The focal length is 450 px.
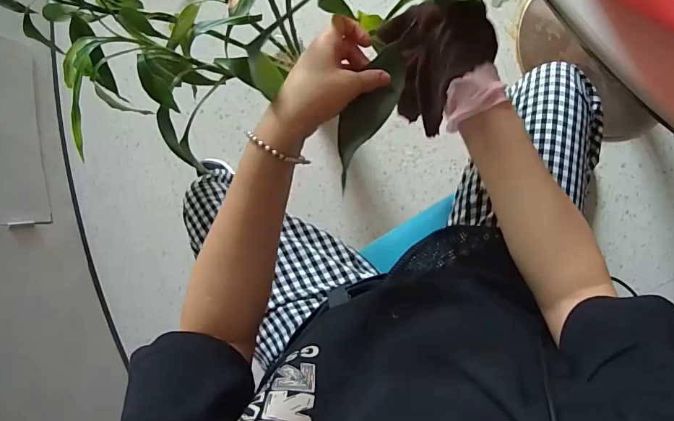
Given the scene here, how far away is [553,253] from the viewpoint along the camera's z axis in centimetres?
36.3

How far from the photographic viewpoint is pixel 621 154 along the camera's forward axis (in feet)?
3.045

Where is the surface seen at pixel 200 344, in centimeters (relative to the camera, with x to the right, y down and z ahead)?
(-11.3, 11.1, 34.0)

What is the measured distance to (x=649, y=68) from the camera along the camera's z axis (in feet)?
0.874

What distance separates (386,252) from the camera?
650 millimetres

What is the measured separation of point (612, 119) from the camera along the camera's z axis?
0.914 m

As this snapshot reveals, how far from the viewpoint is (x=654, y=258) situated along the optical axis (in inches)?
35.99

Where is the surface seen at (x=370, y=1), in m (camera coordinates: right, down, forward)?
(0.081, -0.559, 1.098)

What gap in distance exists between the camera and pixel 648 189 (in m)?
0.914

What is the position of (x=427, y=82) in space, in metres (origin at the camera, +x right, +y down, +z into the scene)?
(0.089, -0.127, 0.420)

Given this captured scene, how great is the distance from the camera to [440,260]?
0.505m

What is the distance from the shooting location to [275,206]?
35.7cm

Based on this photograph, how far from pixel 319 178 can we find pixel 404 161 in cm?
22.4

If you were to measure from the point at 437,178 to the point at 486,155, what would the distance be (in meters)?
0.672
